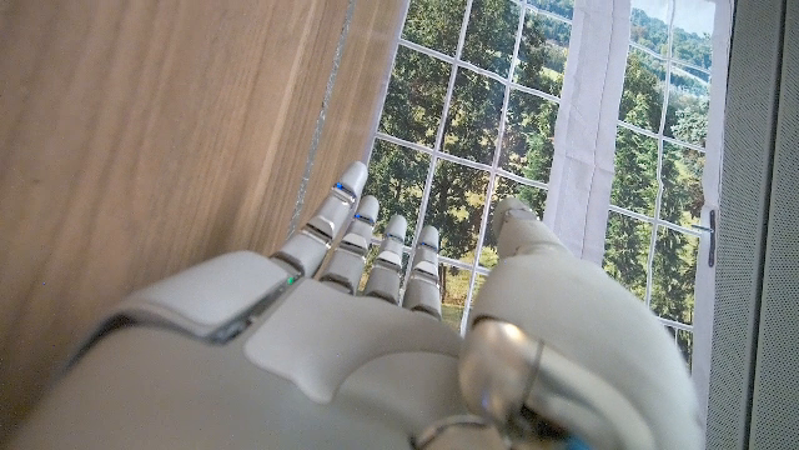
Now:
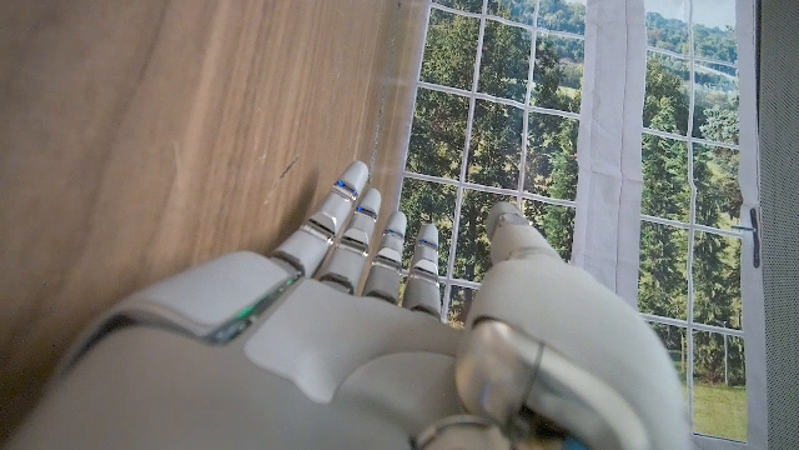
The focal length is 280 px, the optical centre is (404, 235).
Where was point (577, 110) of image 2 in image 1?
[558, 94]
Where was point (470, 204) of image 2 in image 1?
[442, 175]
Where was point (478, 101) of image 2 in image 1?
[461, 70]
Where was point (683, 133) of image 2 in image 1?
[655, 130]
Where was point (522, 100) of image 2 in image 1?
[505, 75]
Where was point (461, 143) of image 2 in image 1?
[438, 110]
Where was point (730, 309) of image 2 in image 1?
[683, 304]
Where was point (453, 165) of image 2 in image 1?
[429, 132]
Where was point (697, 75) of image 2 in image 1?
[672, 76]
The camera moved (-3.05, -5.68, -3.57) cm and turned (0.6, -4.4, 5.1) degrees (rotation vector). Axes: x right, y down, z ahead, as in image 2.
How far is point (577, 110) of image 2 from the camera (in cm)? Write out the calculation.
Same point in image 1: (558, 94)
Lens distortion: small, but non-square pixels can throw off triangulation
Estimated depth ≈ 65.6 cm
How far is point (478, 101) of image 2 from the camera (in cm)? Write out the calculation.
Same point in image 1: (461, 70)
Lens distortion: small, but non-square pixels can throw off triangulation
Estimated depth ≈ 64.3 cm
